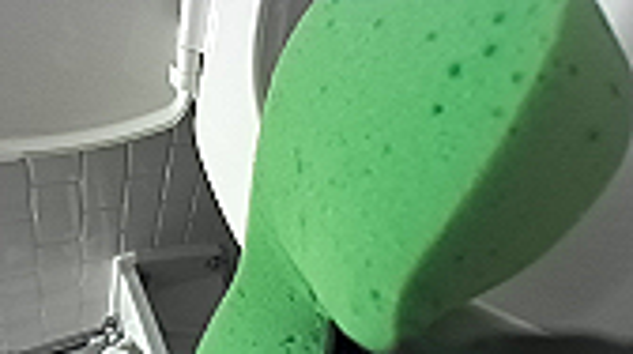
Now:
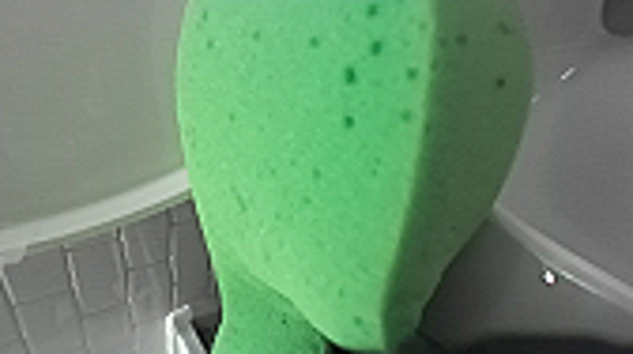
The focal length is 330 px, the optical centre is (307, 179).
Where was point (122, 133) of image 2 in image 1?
[97, 91]
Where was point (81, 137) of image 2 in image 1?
[69, 89]
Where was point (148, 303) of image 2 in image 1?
[98, 243]
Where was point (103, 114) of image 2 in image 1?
[86, 77]
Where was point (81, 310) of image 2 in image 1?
[36, 239]
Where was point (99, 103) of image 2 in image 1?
[85, 69]
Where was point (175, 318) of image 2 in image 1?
[120, 261]
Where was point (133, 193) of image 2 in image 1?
[100, 131]
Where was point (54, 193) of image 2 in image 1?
[47, 123]
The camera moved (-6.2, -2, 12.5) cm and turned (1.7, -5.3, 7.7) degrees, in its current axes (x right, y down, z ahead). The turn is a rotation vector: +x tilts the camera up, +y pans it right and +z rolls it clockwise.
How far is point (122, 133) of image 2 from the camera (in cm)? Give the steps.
Same point in image 1: (97, 91)
Lens distortion: small
With the camera's turn undone = (97, 91) rotated by (-1.7, 5.3, -7.7) degrees = (130, 131)
Shift in x = 130 - 122 = 8 px, too small to triangulate
Depth by eye ≈ 19.7 cm
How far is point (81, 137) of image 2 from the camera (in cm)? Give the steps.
Same point in image 1: (69, 89)
Lens distortion: small
With the camera's turn undone = (69, 89) rotated by (-1.7, 5.3, -7.7) degrees = (105, 133)
Shift in x = 105 - 81 = 24 px
Pixels from centre = 105 - 307 = -202 px
Depth = (focal length × move right - pixels from centre × move ahead) / shift = (330 × (-6.2) - (-202) × 12.5) / 24 = (-2046 - (-2525)) / 24 = 479 / 24 = 20.0 cm
